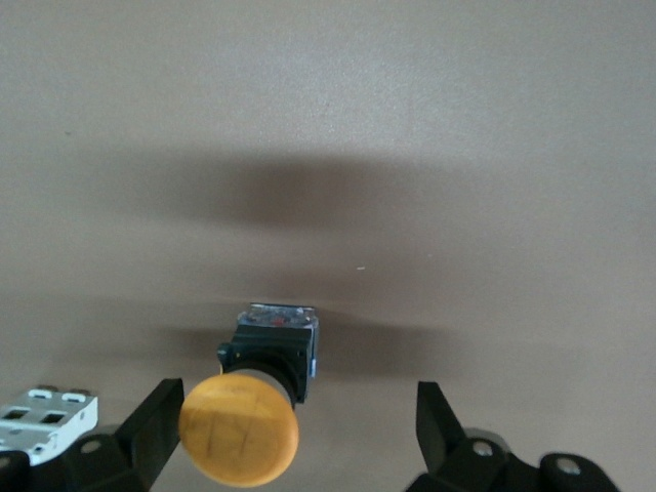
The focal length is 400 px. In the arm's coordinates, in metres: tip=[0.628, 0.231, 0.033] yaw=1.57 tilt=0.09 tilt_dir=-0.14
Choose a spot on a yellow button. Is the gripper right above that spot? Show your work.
Yellow button: at (238, 425)
Where the gripper would land: (304, 391)
Error right in the image ≈ -0.017 m
Error up in the image ≈ 0.013 m, after correcting for the viewing angle (in raw pixels, the point is below the landing spot)
Image right, in the arm's axes = (cos(yaw), sin(yaw)) = (cos(1.57), sin(1.57)) = (0.001, 1.000)
Image up, in the arm's axes = (-sin(yaw), cos(yaw)) = (-1.000, 0.001)
Move = error right × image right + error up × image up = -0.017 × (0.001, 1.000) + 0.013 × (-1.000, 0.001) = (-0.013, -0.017) m
New position = tip + move = (0.628, 0.231) + (-0.013, -0.017) = (0.615, 0.214) m
Length of the move = √((-0.013)² + (-0.017)²) = 0.021 m
Lined up (within 0.02 m)? 0.021 ≥ 0.02, so no
